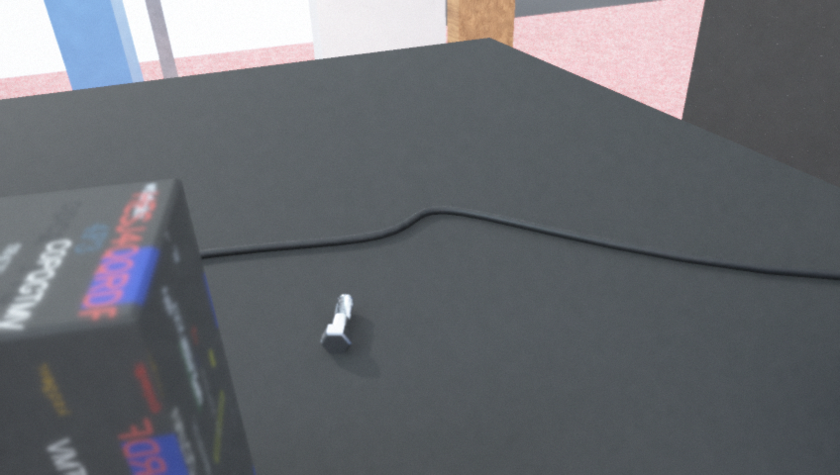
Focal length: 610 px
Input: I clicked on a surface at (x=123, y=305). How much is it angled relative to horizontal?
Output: about 0 deg
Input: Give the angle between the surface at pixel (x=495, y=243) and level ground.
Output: about 0 deg
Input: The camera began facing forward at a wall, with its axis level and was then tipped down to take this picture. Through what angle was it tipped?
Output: about 31 deg
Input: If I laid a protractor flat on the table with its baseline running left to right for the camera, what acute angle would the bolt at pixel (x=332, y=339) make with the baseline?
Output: about 88 deg
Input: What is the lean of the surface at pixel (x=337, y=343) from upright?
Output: about 0 deg
